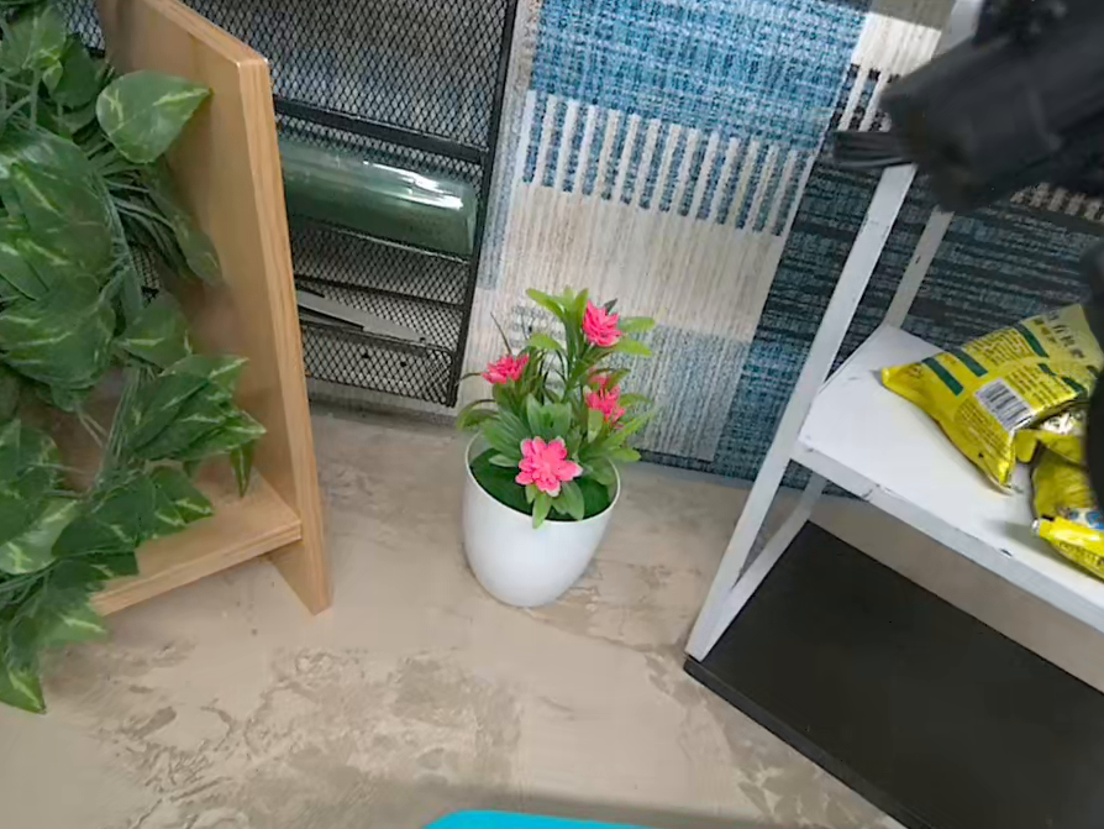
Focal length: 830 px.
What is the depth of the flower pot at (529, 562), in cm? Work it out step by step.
Physical size ≈ 8.6 cm
Edge pixels: (463, 515), (596, 550)
Size in the image = √((596 − 463)² + (550 − 515)²) = 138 px
Distance from the camera = focal length × physical size / size in the image = 830 × 8.6 / 138 = 51.7 cm
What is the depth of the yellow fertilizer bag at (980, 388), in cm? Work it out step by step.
Physical size ≈ 8.7 cm
Edge pixels: (944, 429), (1046, 313)
Size in the image = √((1046 − 944)² + (429 − 313)²) = 154 px
Distance from the camera = focal length × physical size / size in the image = 830 × 8.7 / 154 = 46.9 cm
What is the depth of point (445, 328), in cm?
59.4
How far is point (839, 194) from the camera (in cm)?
61.1
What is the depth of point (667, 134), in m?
0.594
